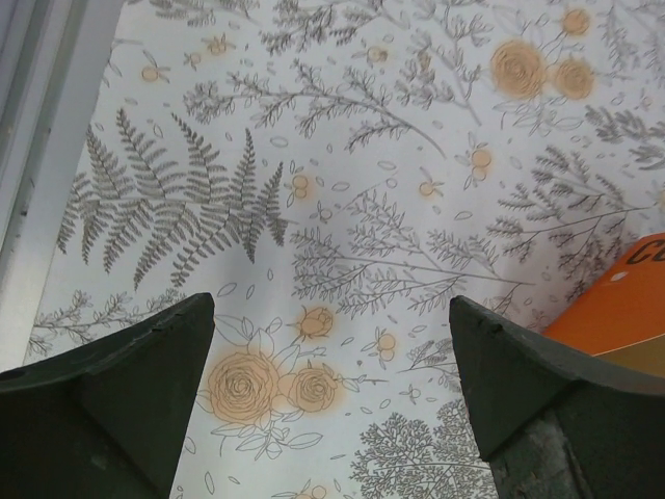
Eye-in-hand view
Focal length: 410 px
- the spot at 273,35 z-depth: 24.3 centimetres
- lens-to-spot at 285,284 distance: 24.0 centimetres
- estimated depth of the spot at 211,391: 23.2 centimetres
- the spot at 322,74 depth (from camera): 24.7 centimetres
